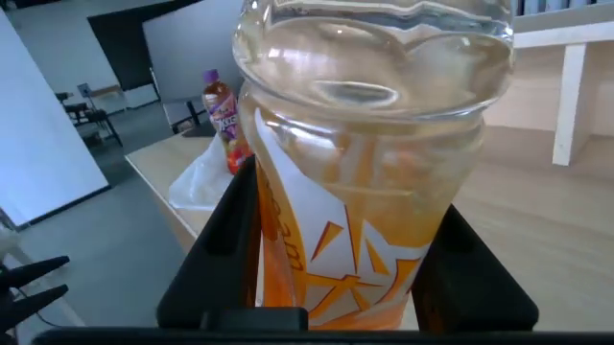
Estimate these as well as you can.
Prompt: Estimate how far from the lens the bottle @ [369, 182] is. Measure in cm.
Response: approximately 7.6 cm

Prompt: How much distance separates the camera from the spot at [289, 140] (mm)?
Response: approximately 77 mm

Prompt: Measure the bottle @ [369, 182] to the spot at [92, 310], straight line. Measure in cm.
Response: approximately 205.1 cm

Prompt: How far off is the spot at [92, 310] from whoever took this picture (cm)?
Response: approximately 162.7 cm

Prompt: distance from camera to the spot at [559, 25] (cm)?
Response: approximately 37.4 cm

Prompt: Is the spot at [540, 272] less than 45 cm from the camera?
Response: yes

